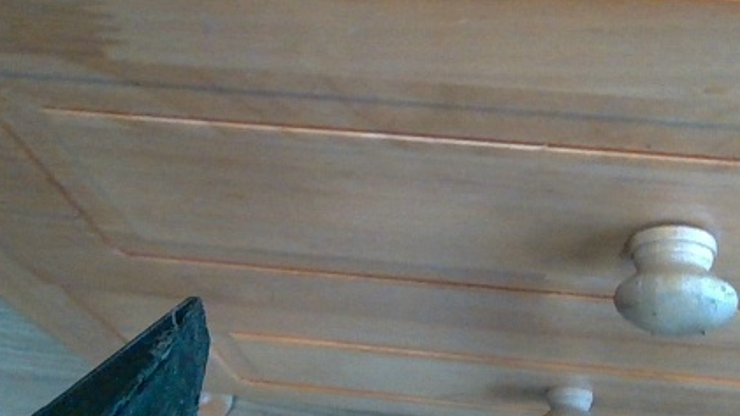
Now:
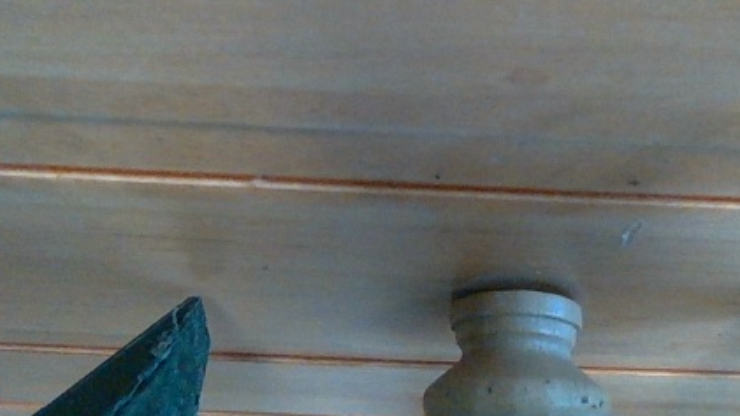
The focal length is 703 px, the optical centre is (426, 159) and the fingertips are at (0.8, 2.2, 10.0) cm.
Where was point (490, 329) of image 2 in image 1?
[660, 249]
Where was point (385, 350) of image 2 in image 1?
[565, 281]
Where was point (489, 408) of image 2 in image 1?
[664, 291]
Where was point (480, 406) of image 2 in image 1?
[658, 290]
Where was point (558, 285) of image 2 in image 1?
[703, 224]
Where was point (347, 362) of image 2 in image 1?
[533, 293]
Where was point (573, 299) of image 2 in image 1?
[712, 235]
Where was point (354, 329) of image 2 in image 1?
[552, 260]
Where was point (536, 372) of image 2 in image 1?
[693, 271]
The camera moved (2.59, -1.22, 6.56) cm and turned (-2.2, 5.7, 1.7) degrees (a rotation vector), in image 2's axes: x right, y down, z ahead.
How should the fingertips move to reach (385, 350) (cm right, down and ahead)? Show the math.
Match in image 1: (565, 281)
Lens distortion: small
Corrected for the turn = (565, 281) rotated by (2.2, -5.7, -1.7) degrees = (496, 249)
Disparity in x = 496 - 385 = 111 px
Pixels from centre = 496 - 426 = 70 px
Depth = (focal length * move right - pixels from centre * move ahead) / disparity = (703 * 2.59 - 70 * 6.56) / 111 = (1820.77 - 459.2) / 111 = 1361.57 / 111 = 12.3 cm
Right of the camera = (x - centre x) * depth / focal length = (385 - 426) * 12.3 / 703 = -0.7 cm
Down from the camera = (y - centre y) * depth / focal length = (350 - 159) * 12.3 / 703 = 3.3 cm
From the fingertips = (right, down, depth) - fingertips = (-0.7, 3.3, 12.3) - (0.8, 2.2, 10.0) = (-1.5, 1.1, 2.3) cm
Between the fingers? no
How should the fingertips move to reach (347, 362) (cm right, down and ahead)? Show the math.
Match in image 1: (533, 293)
Lens distortion: small
Corrected for the turn = (533, 293) rotated by (2.2, -5.7, -1.7) degrees = (465, 262)
Disparity in x = 465 - 347 = 118 px
Pixels from centre = 465 - 426 = 39 px
Depth = (focal length * move right - pixels from centre * move ahead) / disparity = (703 * 2.59 - 39 * 6.56) / 118 = (1820.77 - 255.84) / 118 = 1564.93 / 118 = 13.3 cm
Right of the camera = (x - centre x) * depth / focal length = (347 - 426) * 13.3 / 703 = -1.5 cm
Down from the camera = (y - centre y) * depth / focal length = (362 - 159) * 13.3 / 703 = 3.8 cm
From the fingertips = (right, down, depth) - fingertips = (-1.5, 3.8, 13.3) - (0.8, 2.2, 10.0) = (-2.3, 1.6, 3.3) cm
Between the fingers? no
